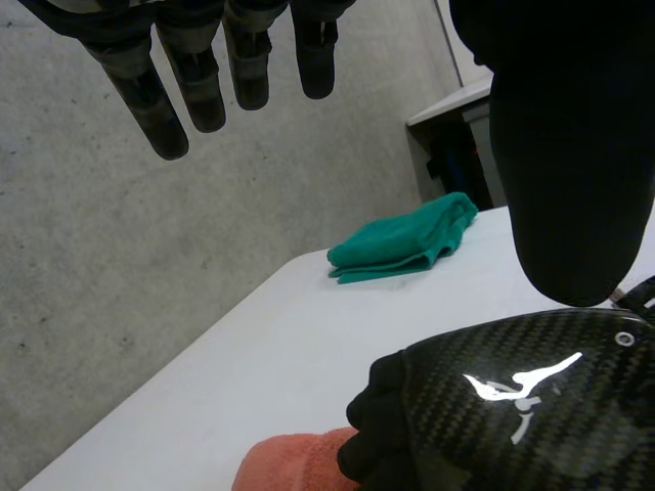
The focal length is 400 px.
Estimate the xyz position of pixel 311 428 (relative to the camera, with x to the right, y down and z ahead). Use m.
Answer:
(-0.016, 0.167, 0.372)

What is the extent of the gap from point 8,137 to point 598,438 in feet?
2.359

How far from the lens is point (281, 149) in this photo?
1.028 m

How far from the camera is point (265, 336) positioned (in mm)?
614

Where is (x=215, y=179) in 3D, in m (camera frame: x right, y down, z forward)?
(-0.237, -0.146, 0.840)

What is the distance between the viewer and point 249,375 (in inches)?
20.34

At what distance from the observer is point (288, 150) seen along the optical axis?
1.047 m

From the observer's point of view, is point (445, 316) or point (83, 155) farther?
point (83, 155)

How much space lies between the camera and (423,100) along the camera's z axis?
6.327ft

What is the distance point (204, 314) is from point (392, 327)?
1.383 feet

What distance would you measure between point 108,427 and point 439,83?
2.200 meters

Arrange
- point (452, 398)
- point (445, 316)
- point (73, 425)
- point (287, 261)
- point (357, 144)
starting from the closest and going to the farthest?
point (452, 398) < point (445, 316) < point (73, 425) < point (287, 261) < point (357, 144)

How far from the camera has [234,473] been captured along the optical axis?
0.356 meters

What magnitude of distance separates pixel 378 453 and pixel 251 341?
0.484 metres

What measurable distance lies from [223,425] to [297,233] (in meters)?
0.628

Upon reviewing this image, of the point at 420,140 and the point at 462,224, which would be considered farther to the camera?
the point at 420,140

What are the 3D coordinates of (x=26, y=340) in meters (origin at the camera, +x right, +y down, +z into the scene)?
(-0.405, 0.122, 0.533)

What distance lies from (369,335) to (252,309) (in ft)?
1.082

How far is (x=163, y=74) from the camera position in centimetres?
78.0

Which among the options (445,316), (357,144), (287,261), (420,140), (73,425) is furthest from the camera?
(420,140)

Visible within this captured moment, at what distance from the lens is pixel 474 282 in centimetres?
49.8

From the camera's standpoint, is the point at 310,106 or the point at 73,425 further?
the point at 310,106

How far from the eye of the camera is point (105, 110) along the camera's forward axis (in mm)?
677
